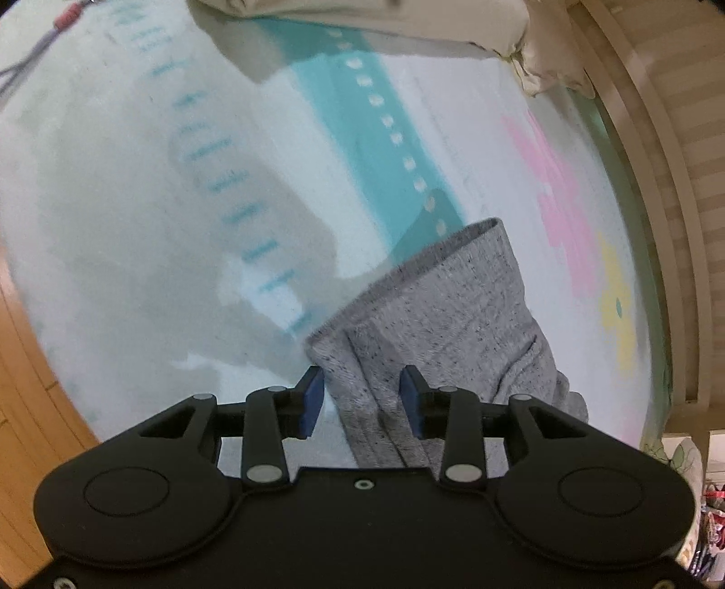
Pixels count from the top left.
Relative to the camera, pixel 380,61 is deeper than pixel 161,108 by ten centimetres.
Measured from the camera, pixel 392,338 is seventeen centimetres away.
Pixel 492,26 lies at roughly thirty-three centimetres from the camera.
